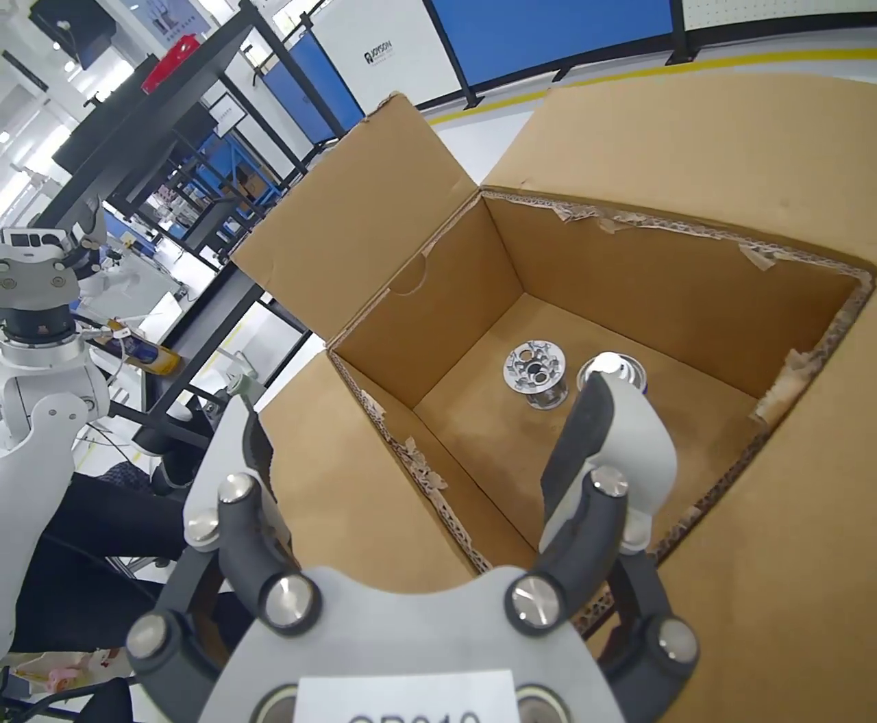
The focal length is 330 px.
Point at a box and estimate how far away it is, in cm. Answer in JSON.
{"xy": [710, 249], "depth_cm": 19.5}
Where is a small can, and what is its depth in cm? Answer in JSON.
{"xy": [625, 368], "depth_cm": 28.3}
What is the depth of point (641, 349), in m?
0.326
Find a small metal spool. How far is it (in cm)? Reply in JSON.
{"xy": [534, 370], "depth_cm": 31.8}
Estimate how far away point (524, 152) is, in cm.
31.3
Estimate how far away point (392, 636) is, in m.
0.057
